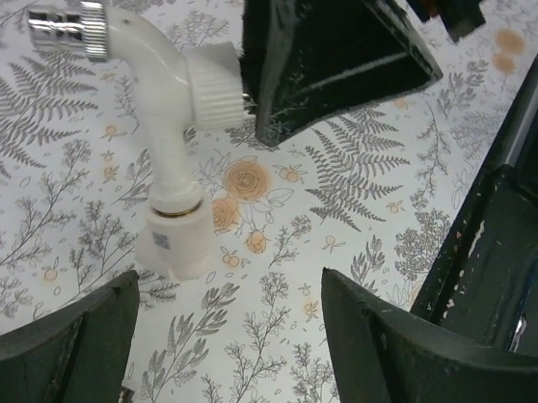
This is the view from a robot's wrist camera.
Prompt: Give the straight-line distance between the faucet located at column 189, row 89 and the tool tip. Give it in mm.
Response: 85mm

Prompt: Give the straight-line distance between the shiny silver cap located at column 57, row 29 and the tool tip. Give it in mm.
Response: 116mm

